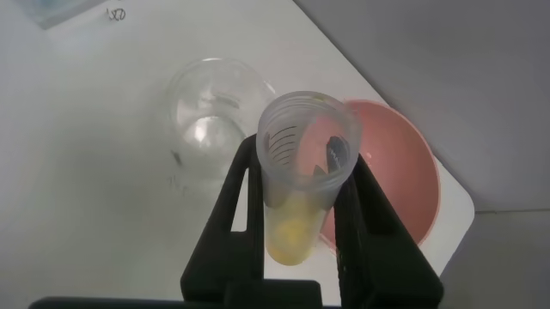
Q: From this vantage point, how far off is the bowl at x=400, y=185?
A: Estimated at 30.4 cm.
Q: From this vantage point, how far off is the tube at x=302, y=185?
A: Estimated at 9.2 cm.
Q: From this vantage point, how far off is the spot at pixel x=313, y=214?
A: Estimated at 10.8 cm.
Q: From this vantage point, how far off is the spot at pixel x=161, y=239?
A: Estimated at 26.1 cm.
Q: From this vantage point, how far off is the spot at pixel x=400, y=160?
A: Estimated at 30.4 cm.
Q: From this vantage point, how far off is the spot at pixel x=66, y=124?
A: Estimated at 26.2 cm.
